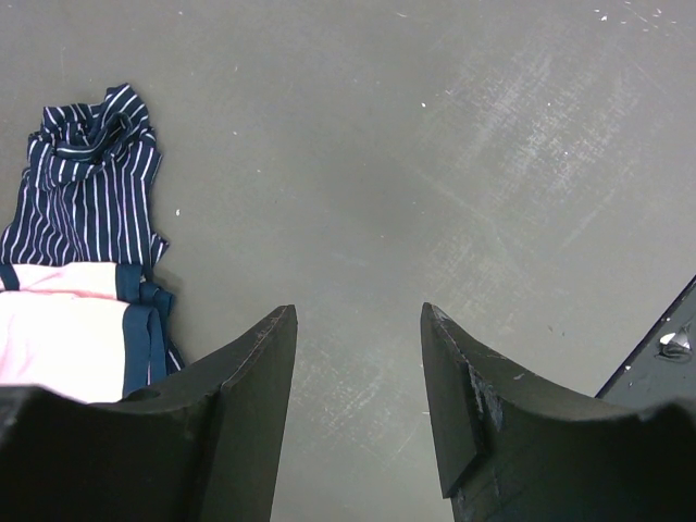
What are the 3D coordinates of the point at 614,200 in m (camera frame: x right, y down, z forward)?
(0.155, -0.036, 0.250)

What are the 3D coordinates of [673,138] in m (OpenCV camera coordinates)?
(0.186, -0.071, 0.244)

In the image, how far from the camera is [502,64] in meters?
0.25

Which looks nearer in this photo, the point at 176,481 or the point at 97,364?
the point at 176,481

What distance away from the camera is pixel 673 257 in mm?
250

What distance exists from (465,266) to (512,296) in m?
0.03

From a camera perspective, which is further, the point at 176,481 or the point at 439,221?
the point at 439,221

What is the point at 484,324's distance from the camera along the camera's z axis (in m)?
0.27

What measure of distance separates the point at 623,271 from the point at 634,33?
13.7 centimetres

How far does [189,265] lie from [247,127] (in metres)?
0.10

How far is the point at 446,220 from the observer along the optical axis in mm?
260

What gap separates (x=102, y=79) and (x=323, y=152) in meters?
0.15

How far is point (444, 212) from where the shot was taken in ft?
0.85

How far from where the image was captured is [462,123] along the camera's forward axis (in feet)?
0.83

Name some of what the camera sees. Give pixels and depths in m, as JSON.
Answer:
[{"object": "navy striped garment", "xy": [92, 174], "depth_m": 0.246}]

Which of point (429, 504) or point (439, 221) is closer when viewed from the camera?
point (439, 221)

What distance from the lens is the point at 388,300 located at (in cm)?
26.9

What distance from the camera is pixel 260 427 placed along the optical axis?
9.9 cm
